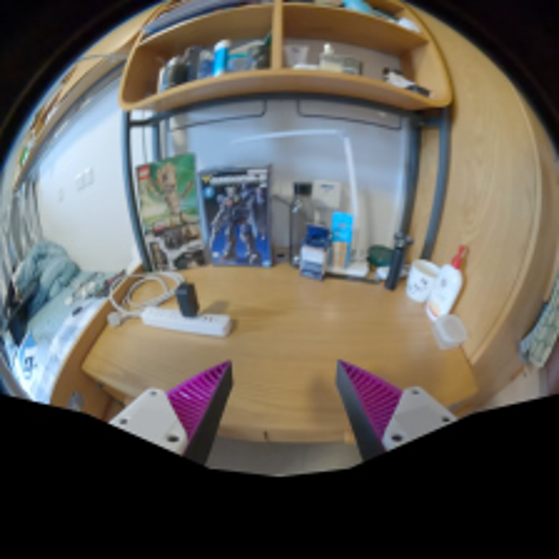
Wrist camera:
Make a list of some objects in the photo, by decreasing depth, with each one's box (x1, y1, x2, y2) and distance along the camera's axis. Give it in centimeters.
white desk lamp: [232, 130, 369, 277]; 62.1 cm
clear glass bottle: [289, 182, 314, 267]; 57.2 cm
robot model kit box: [197, 165, 272, 267]; 54.7 cm
robot model kit box: [137, 155, 207, 272]; 53.6 cm
white mug: [407, 260, 439, 302]; 48.7 cm
black cylindrical bottle: [384, 232, 412, 289]; 48.1 cm
white power strip: [142, 307, 232, 337]; 44.6 cm
black power adapter: [175, 282, 200, 317]; 42.0 cm
white lotion bottle: [427, 245, 467, 322]; 40.2 cm
clear plastic cup: [432, 314, 467, 349]; 36.6 cm

